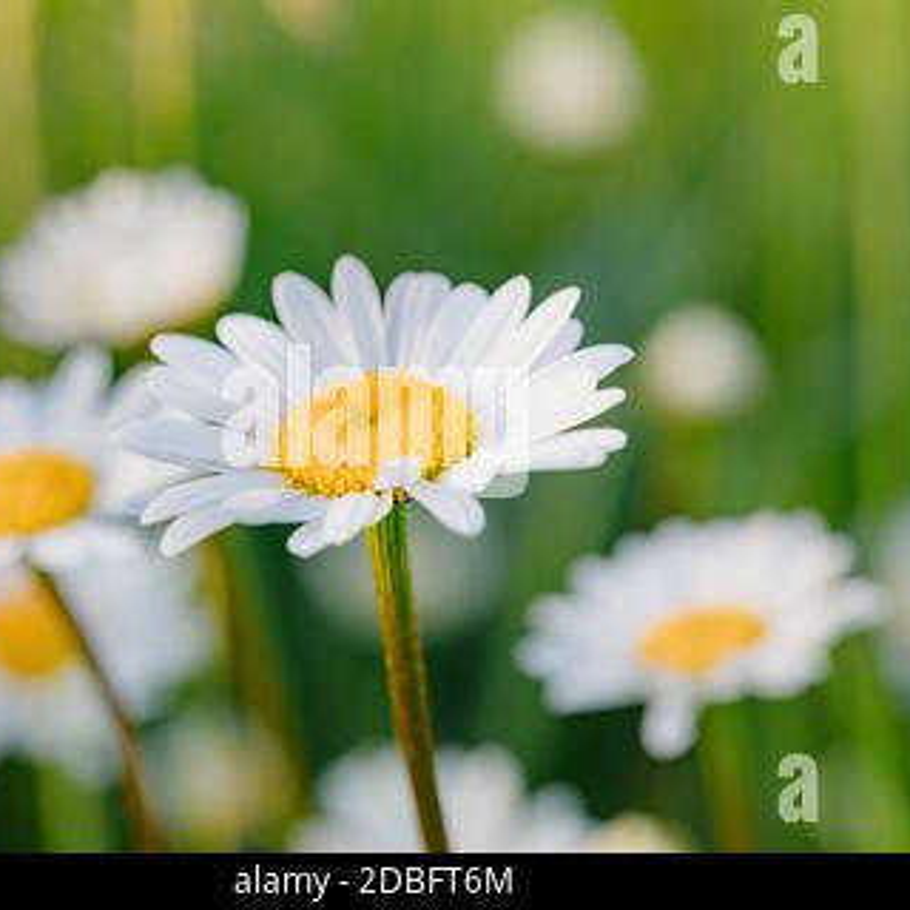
### What is the true 3D distance from the white petal at 200,493 to the yellow pollen disc at 371,433?
1.7 cm

### What's the camera's distance to the slender stalk at 405,669?
26.7 cm

### Can you tell how much farther the camera is from the spot at 865,32 than from the daisy flower at 373,433?
10.5 cm

### Work out how much farther the spot at 157,18 lies from the camera than the white petal at 200,493 does.
12.5 cm

### What's the length of the vector from the spot at 493,700 to the daisy flower at 373,433?
13.5 cm

### Does the yellow pollen disc at 371,433 lie beyond 40 cm of the camera? (yes/no)
No

### Less than 60 cm between the lens and the spot at 493,700? (yes/no)
Yes

### In three-dimensional space, how far apart are the spot at 157,18 and the slender stalk at 405,669?
14.4 cm

